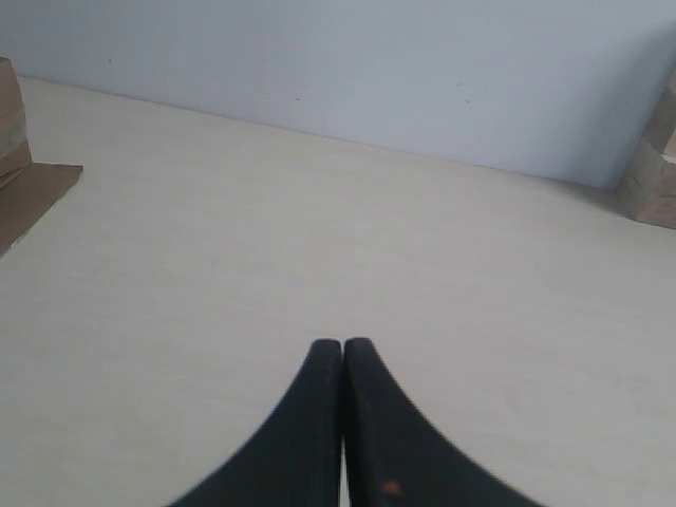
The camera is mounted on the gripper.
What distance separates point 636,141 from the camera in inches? 25.6 in
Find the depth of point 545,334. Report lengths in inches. 16.5 in
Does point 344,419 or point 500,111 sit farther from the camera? point 500,111
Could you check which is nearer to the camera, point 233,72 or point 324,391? point 324,391
